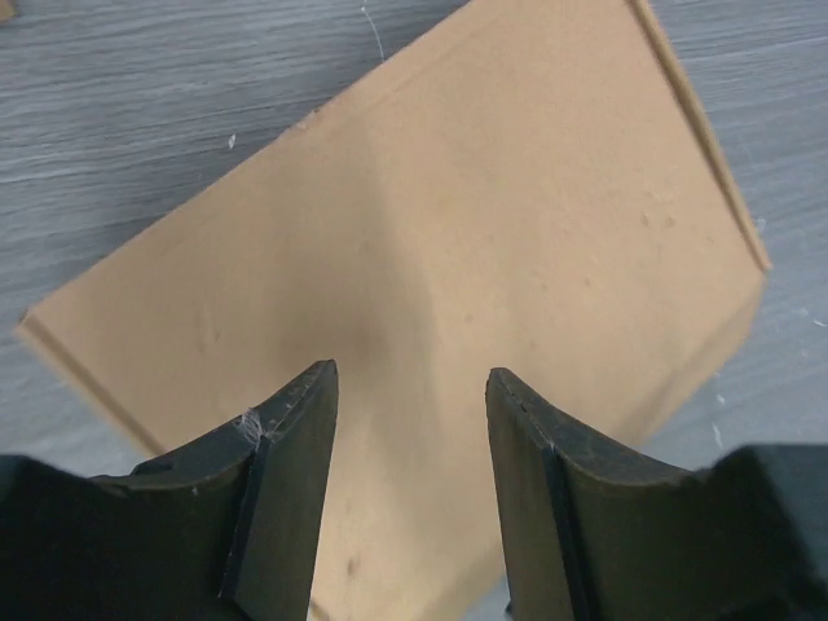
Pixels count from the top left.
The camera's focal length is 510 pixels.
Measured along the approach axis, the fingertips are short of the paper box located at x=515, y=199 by 8.8cm.
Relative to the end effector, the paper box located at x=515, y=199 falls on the right.
